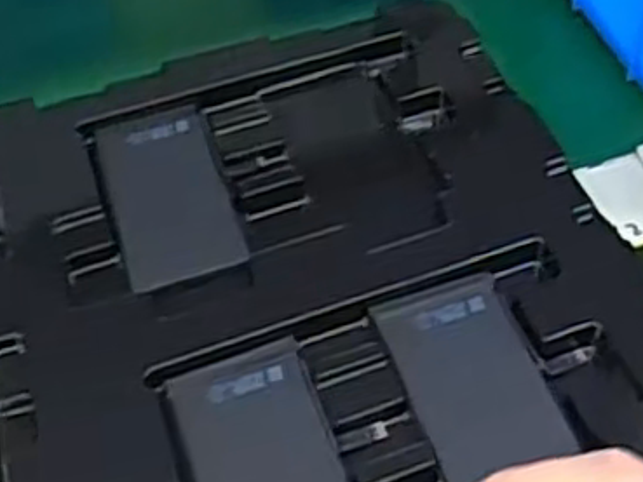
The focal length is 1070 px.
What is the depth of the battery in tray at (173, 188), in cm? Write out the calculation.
Endpoints: (144, 117), (191, 280)
True span ≈ 6.6 cm
Span in pixels = √((191 - 144)² + (280 - 117)²) = 170 px
Distance = focal length × true span / span in pixels = 1070 × 6.6 / 170 = 41.5 cm
